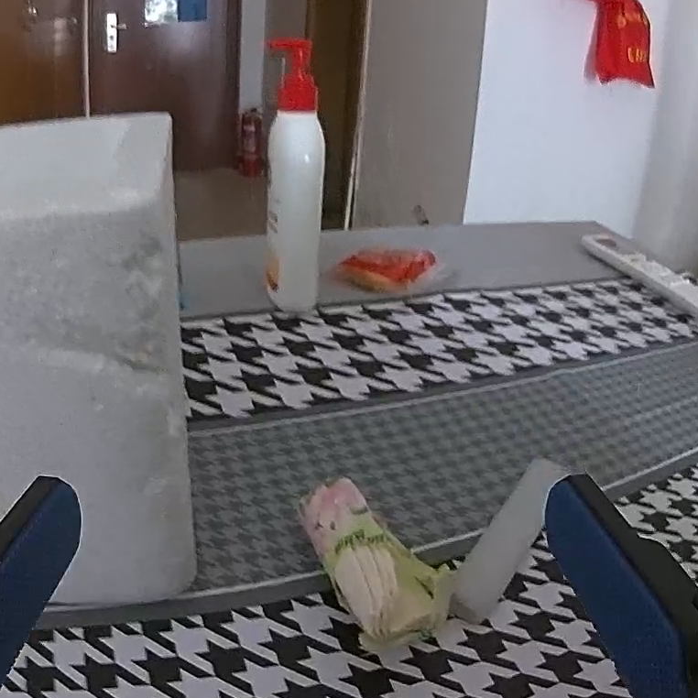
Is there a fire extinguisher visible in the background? Yes, near the door.
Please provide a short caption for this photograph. Household items on a houndstooth-patterned tabletop
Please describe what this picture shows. A gripper's two blue and black fingers frame a table with a black-and-white houndstooth covering, on which there are an opened green and pink tissue packet, a white bottle with a red pump, a red packet and a large whitish block-like object.
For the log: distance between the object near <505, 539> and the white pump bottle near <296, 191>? 0.260 m
